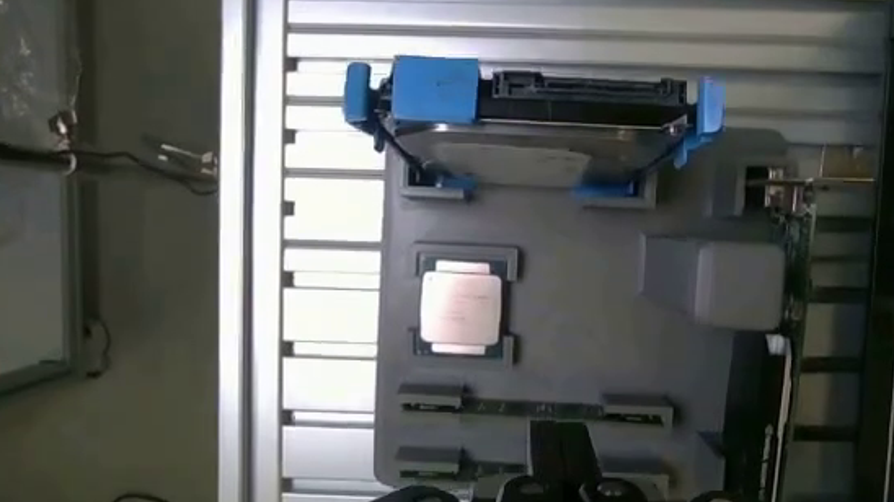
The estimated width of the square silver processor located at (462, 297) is 1.7 inches.
